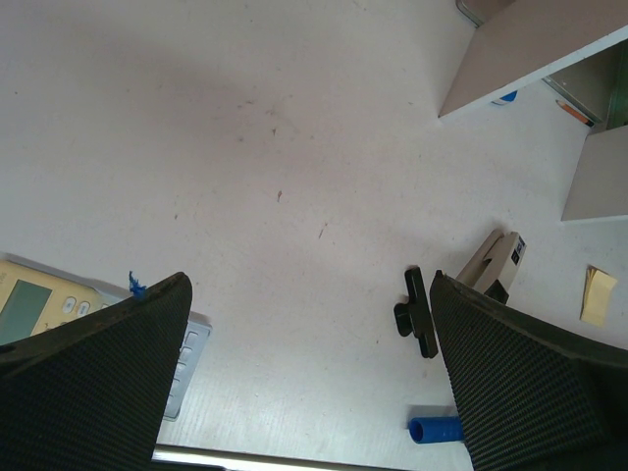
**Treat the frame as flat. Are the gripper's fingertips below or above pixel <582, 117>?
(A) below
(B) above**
(A)

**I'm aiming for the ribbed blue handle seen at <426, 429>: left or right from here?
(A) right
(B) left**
(A)

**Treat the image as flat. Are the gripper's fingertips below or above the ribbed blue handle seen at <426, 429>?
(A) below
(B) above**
(B)

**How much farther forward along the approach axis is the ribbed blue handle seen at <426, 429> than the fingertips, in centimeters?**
1.5 cm

